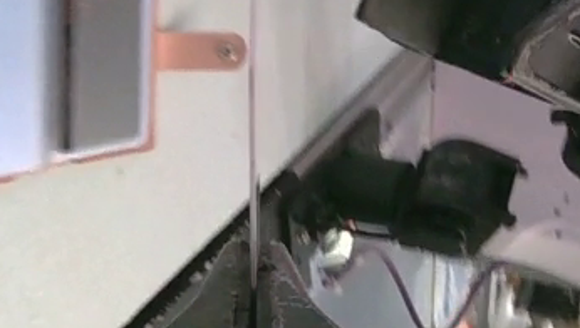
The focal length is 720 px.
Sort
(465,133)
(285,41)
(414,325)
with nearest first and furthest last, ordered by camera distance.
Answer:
(285,41) < (465,133) < (414,325)

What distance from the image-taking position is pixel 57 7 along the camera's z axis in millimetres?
307

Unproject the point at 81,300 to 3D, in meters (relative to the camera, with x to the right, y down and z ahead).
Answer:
(-0.108, 0.070, 0.366)

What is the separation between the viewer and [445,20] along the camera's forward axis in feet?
1.113

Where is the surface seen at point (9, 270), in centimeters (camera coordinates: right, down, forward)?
(-12.6, 4.8, 31.8)

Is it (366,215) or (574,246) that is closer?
(574,246)

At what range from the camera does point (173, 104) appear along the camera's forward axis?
1.355 ft

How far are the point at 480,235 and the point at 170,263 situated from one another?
0.818 ft

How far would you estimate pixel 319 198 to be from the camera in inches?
23.61

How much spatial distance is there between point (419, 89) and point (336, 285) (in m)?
0.283

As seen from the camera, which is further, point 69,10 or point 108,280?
point 108,280

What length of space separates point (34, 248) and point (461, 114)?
67.1 cm

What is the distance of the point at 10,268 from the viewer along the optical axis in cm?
31.9

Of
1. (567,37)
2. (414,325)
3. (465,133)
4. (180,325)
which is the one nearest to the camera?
(180,325)

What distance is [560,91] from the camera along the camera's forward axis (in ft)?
0.922

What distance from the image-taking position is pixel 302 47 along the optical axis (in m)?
0.555

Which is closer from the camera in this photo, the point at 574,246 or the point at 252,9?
the point at 252,9

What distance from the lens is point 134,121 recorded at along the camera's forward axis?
365mm

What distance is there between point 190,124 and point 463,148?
0.253 metres

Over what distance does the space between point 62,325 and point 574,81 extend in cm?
26.2

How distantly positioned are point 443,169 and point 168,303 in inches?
10.00

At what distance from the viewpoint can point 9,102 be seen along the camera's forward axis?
0.290m

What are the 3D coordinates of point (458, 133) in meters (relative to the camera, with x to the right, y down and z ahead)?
(0.210, -0.039, 0.915)
